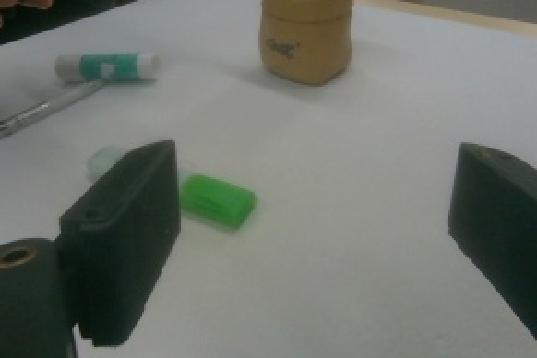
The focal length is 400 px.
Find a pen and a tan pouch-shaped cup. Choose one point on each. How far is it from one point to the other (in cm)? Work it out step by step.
Pen: at (26, 117), depth ≈ 33.1 cm
Tan pouch-shaped cup: at (307, 15), depth ≈ 31.7 cm
Gap in the image plane ≈ 24.6 cm
Depth gap = 33.1 − 31.7 = 1.4 cm
Total distance = √(gap in the image plane² + depth gap²) = √(24.6² + 1.4²) = 24.6 cm
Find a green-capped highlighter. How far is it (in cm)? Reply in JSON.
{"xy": [214, 198], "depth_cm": 23.0}
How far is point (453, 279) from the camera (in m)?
0.20
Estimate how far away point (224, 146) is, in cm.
29.2
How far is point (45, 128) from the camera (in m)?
0.33
